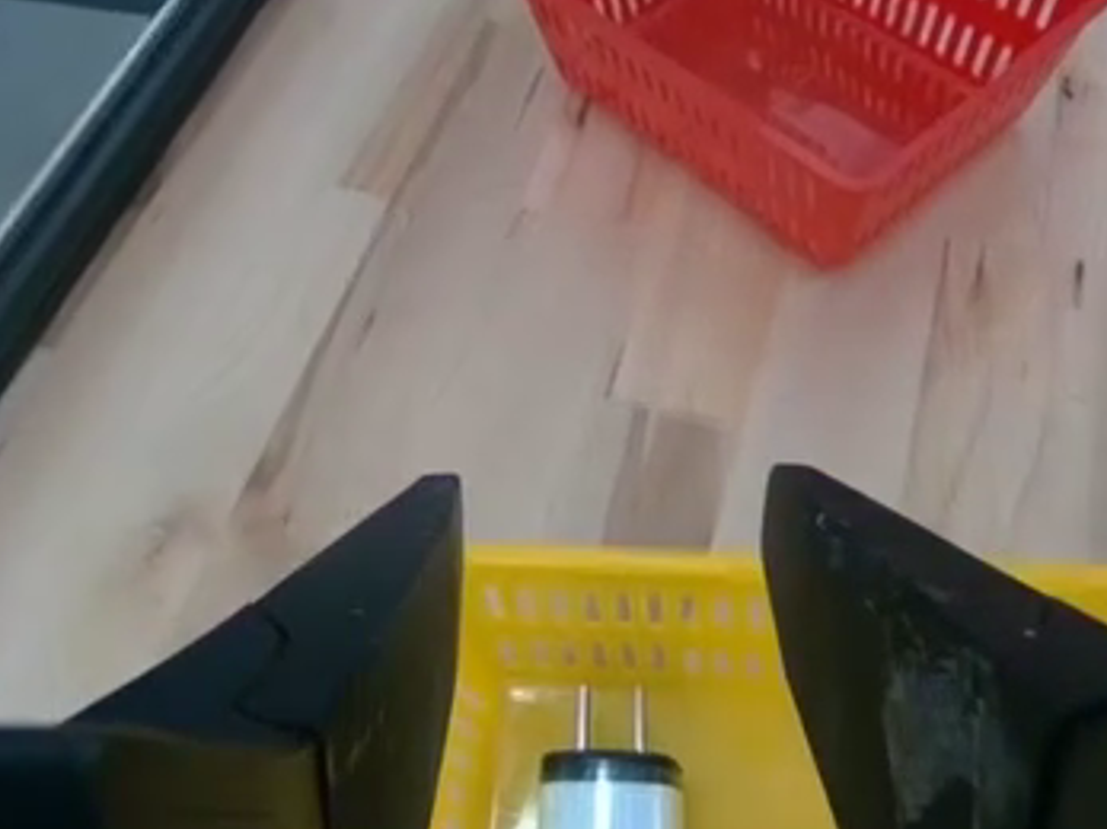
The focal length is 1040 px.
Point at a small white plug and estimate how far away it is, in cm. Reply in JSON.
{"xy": [601, 824], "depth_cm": 20.5}
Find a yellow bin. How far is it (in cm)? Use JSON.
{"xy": [732, 709], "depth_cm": 24.2}
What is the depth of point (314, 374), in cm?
31.7
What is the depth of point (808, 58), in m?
0.355
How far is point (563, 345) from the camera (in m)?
0.309
